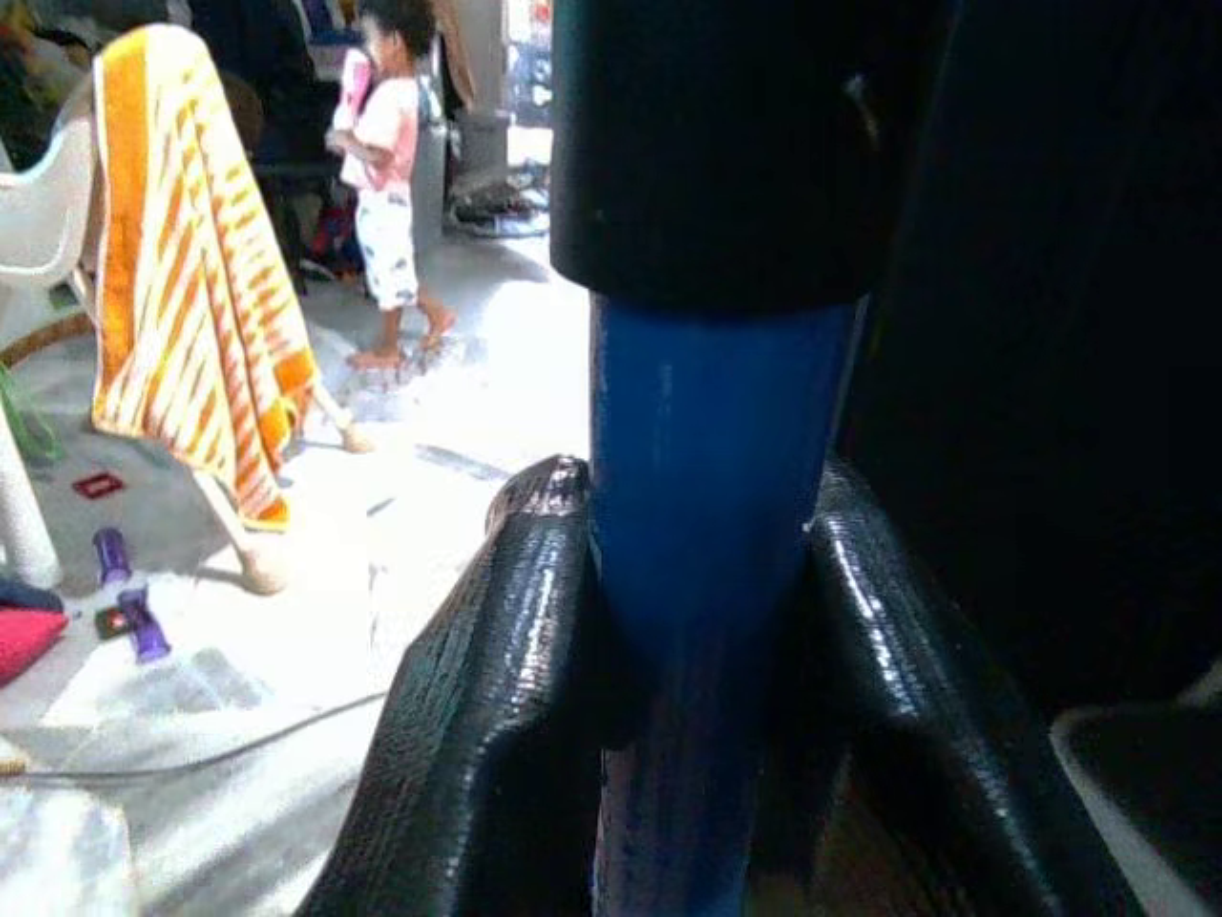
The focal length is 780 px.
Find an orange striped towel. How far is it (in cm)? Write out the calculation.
Pixel: (182, 323)
Opposite edges: (208, 50), (208, 472)
Span in pixels = 472 - 50 = 422 px
Real span ≈ 66.4 cm
Distance = focal length · real span / span in pixels = 780 · 66.4 / 422 = 122.7 cm
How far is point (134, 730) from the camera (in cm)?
102.7
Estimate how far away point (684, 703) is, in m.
0.071
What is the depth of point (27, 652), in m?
1.091
